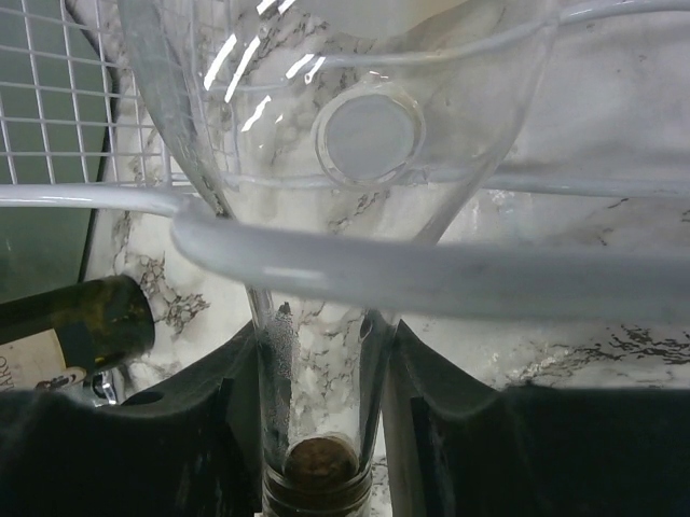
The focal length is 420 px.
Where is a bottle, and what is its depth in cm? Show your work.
Position in the image: (66, 334)
Endpoints: (59, 290), (83, 379)
Size in the image = sqrt((83 - 59)**2 + (379 - 290)**2) = 92 px
Physical size ~ 6.9 cm
Depth = focal length * physical size / size in the image = 420 * 6.9 / 92 = 31.5 cm
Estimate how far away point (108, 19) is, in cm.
27.9
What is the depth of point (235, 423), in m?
0.08
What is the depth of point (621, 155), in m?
0.12
